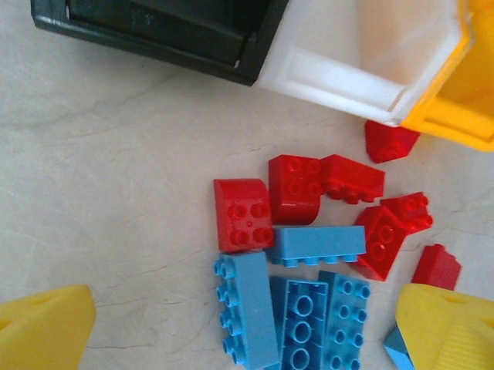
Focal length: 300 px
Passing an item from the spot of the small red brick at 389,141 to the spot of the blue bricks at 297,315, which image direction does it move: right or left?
left

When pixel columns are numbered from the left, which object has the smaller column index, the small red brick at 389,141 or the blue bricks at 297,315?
the blue bricks

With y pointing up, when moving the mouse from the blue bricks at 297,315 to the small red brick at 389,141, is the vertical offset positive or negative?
positive

